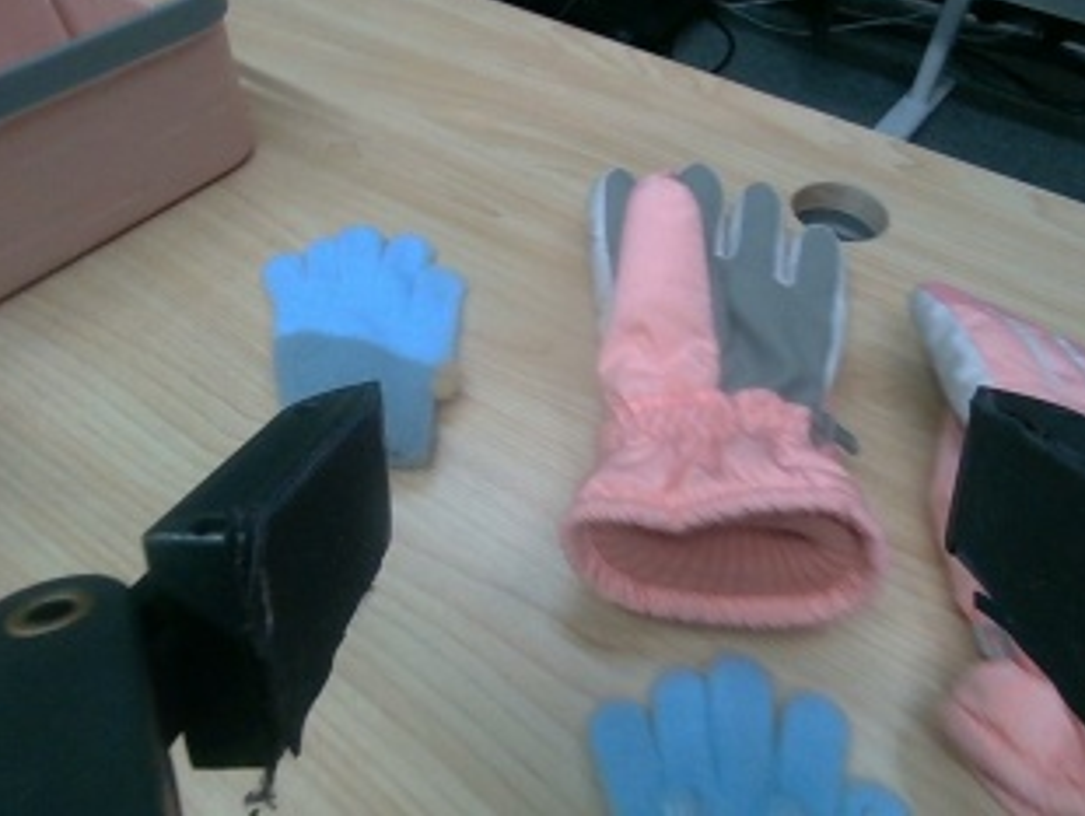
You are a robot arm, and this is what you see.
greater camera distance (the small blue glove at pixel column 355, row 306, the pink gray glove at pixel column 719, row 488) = small blue glove
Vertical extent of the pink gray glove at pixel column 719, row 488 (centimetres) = 5.9
